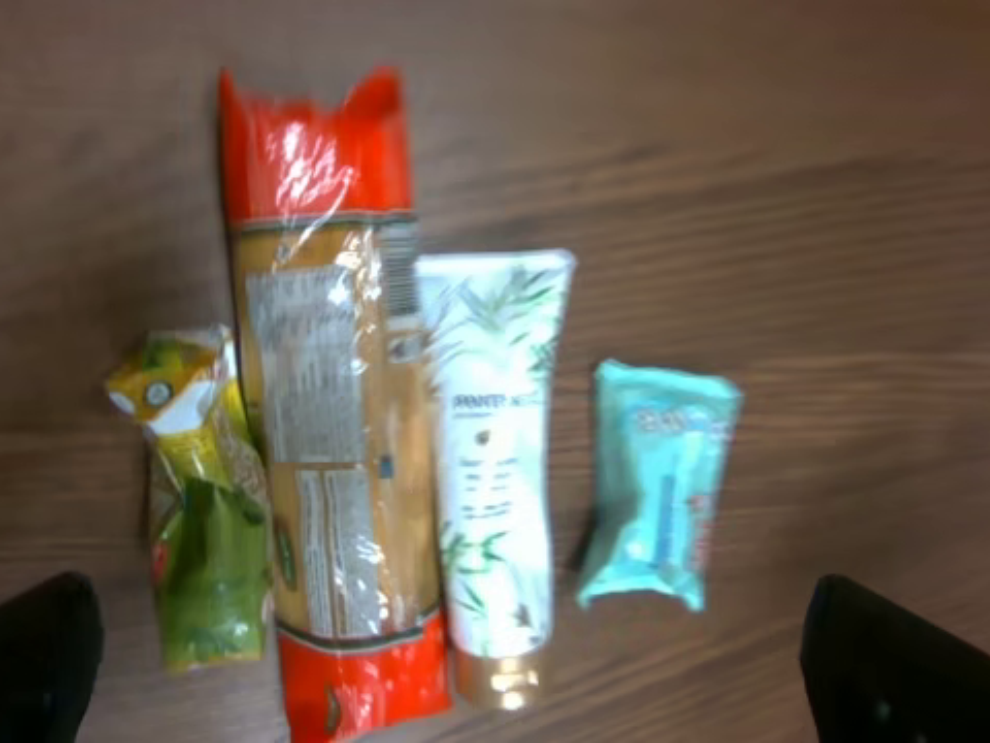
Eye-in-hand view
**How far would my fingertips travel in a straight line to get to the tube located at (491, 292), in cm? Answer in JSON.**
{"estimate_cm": 22.8}

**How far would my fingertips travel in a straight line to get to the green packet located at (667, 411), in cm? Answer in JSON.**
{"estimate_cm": 27.9}

